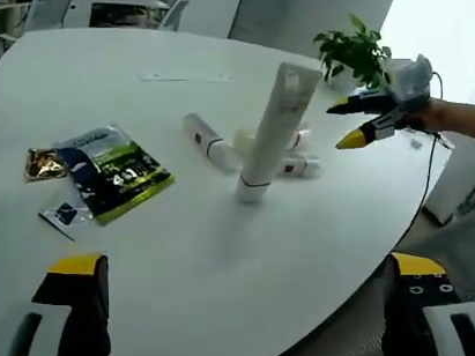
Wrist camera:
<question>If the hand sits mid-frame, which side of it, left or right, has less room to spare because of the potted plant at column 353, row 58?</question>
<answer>right</answer>
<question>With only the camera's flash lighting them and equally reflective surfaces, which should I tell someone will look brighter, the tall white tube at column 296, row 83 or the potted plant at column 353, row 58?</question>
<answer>the tall white tube</answer>
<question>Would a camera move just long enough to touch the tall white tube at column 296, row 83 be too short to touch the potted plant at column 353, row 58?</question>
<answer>yes</answer>
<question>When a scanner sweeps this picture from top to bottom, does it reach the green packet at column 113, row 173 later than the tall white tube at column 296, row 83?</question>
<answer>yes</answer>
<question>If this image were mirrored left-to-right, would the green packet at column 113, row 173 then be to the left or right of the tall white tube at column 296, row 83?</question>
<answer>right</answer>
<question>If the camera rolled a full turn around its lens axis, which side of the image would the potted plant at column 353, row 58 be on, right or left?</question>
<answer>right</answer>
